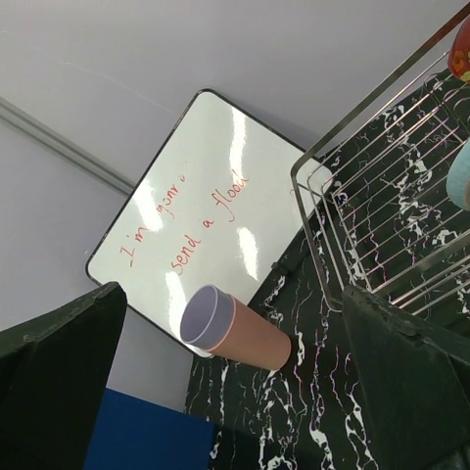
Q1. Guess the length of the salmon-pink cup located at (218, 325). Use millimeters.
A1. 170

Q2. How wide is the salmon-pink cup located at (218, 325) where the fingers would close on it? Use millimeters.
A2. 74

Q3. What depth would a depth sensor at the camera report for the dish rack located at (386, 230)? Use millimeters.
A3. 554

